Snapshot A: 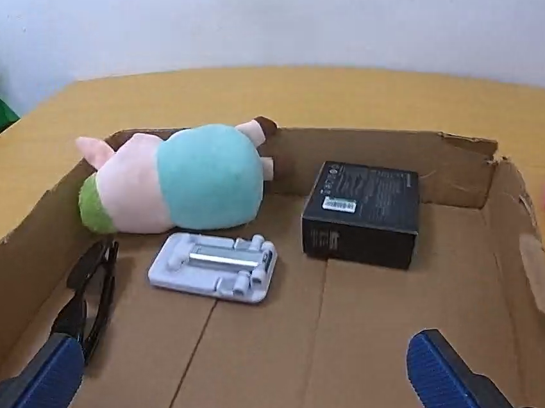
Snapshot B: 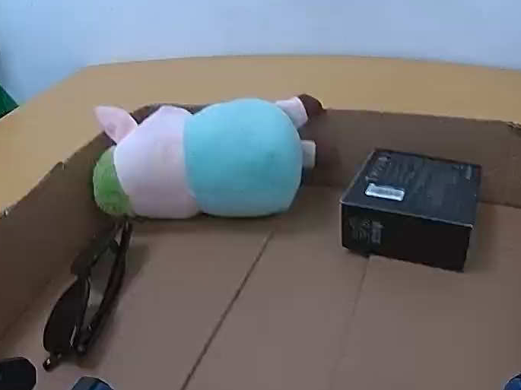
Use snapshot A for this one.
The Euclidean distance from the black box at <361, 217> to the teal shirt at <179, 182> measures 16.1cm.
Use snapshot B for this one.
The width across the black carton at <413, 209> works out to 9.9cm.
